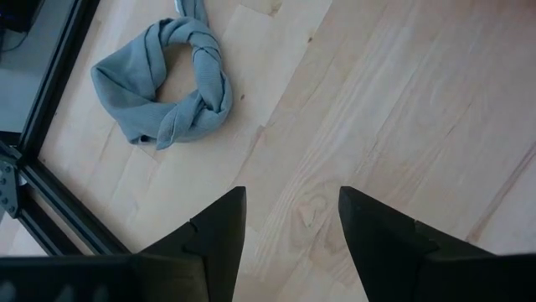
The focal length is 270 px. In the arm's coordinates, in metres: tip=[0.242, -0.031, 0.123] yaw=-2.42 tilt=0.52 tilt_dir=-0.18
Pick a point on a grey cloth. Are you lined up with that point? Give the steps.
Grey cloth: pixel (129, 74)
Where the gripper would land: (334, 182)
Offset right in the picture ≈ -0.218 m
Offset up in the picture ≈ 0.116 m
Picture right, in the arm's axes = (cos(yaw), sin(yaw)) = (cos(-2.42), sin(-2.42)) = (-0.751, -0.661)
Picture up, in the arm's axes = (-sin(yaw), cos(yaw)) = (0.661, -0.751)
Move = offset right · picture right + offset up · picture up = -0.218 · (-0.751, -0.661) + 0.116 · (0.661, -0.751) = (0.240, 0.057) m
New position = tip + move = (0.242, -0.031) + (0.240, 0.057) = (0.482, 0.026) m
Distance to move = √(0.240² + 0.057²) = 0.247 m
Lined up (within 0.02 m)? 0.247 ≥ 0.02, so no
